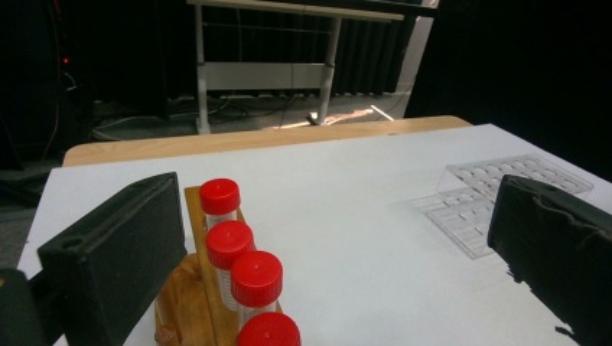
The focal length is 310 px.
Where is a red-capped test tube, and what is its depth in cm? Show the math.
Pixel: (220, 191)
Edge pixels: (201, 207), (238, 195)
Size in pixels = √((238 − 201)² + (207 − 195)²) = 39 px
Real size ≈ 2.0 cm
Distance from the camera = focal length × real size ÷ size in pixels = 310 × 2.0 ÷ 39 = 15.9 cm
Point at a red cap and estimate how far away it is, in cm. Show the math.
Pixel: (257, 267)
Edge pixels: (256, 251), (256, 306)
Size in pixels = 306 − 251 = 55 px
Real size ≈ 2.2 cm
Distance from the camera = focal length × real size ÷ size in pixels = 310 × 2.2 ÷ 55 = 12.4 cm
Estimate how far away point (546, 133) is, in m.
1.074
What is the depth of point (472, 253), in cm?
33.9
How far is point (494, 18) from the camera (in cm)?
120.8
